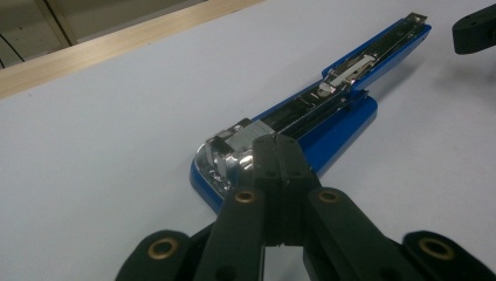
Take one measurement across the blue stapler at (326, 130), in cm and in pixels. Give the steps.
True size ≈ 4.4 cm
Edges: (302, 91), (340, 152)
Size in the image = √((340 − 302)² + (152 − 91)²) = 72 px
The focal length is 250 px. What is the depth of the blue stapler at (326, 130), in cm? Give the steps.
Distance = focal length × true size / size in the image = 250 × 4.4 / 72 = 15.3 cm
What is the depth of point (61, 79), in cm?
21.7
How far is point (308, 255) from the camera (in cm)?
7.5
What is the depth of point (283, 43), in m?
0.254
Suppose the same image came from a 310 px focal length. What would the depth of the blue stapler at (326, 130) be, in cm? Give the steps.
Distance = focal length × true size / size in the image = 310 × 4.4 / 72 = 18.9 cm
